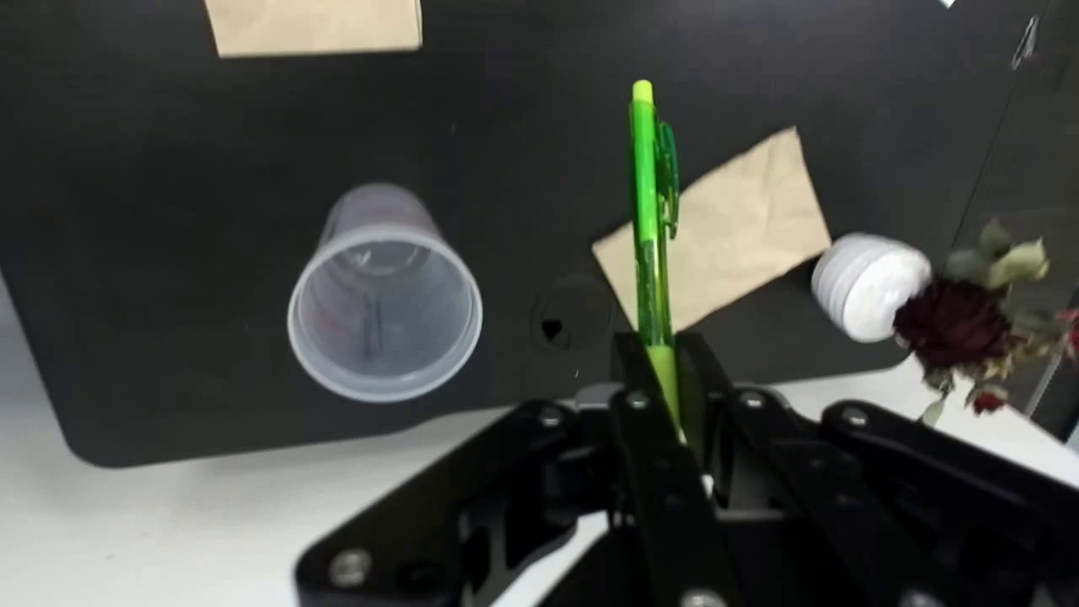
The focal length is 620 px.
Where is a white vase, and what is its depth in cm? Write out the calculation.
Pixel: (872, 282)
Edges: (837, 326), (894, 240)
Span in pixels = √((894 − 837)² + (326 − 240)²) = 103 px
Real span ≈ 7.9 cm
Distance = focal length × real span / span in pixels = 620 × 7.9 / 103 = 47.6 cm
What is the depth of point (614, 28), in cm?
37.5
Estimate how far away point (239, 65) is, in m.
0.329
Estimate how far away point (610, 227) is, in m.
0.442
